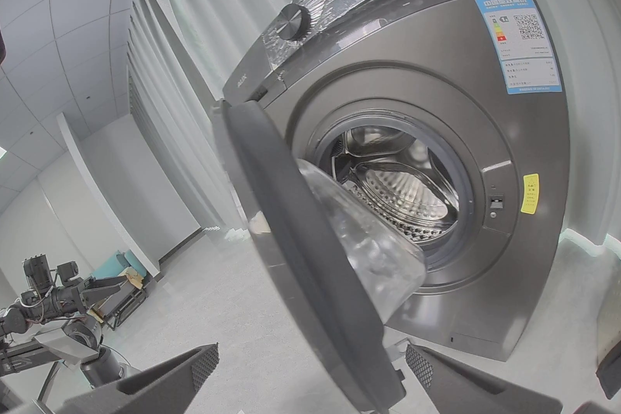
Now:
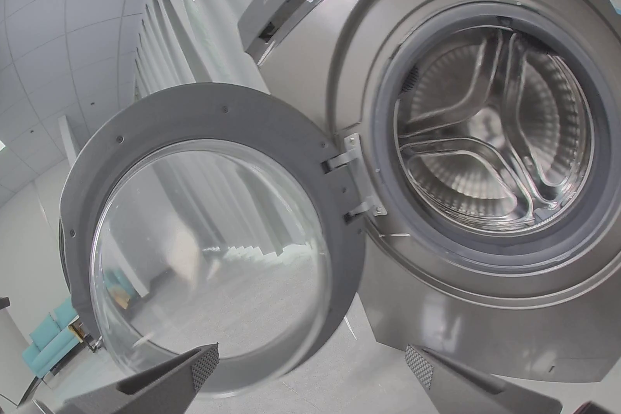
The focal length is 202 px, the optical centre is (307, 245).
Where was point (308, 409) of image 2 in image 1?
[289, 351]
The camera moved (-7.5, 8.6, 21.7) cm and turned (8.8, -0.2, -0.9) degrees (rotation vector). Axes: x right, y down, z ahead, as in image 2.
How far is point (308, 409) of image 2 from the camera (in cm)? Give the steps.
Match in image 1: (289, 351)
Lens distortion: too large to triangulate
Depth by eye ≈ 43.8 cm
